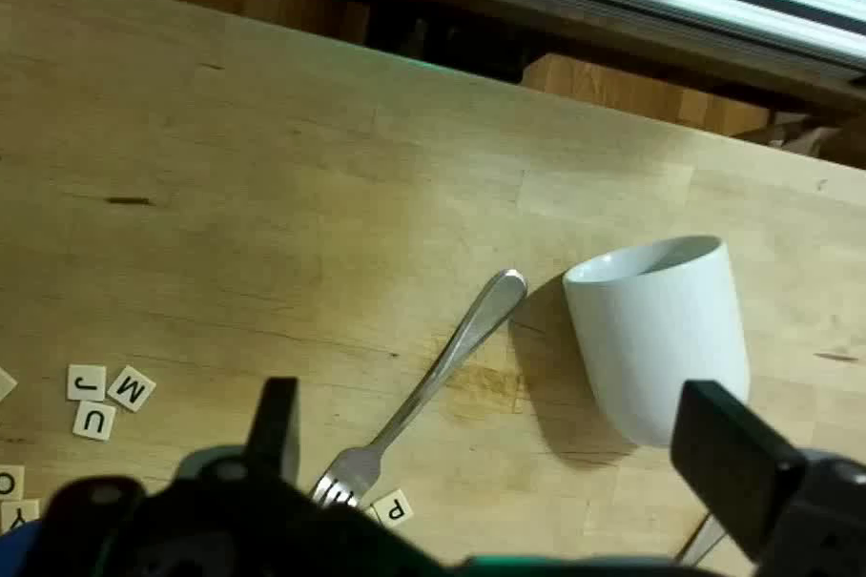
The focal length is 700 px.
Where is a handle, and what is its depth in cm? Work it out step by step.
Pixel: (502, 295)
Opposite edges: (371, 449), (520, 274)
Apparent size = √((520 - 371)² + (449 - 274)²) = 230 px
Actual size ≈ 13.2 cm
Depth = focal length × actual size / apparent size = 700 × 13.2 / 230 = 40.2 cm
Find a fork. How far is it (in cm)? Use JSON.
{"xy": [353, 471], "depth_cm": 40.0}
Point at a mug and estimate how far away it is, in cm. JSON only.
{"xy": [654, 309], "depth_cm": 34.1}
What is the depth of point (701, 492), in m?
0.148
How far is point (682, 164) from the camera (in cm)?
41.4
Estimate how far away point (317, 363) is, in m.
0.392
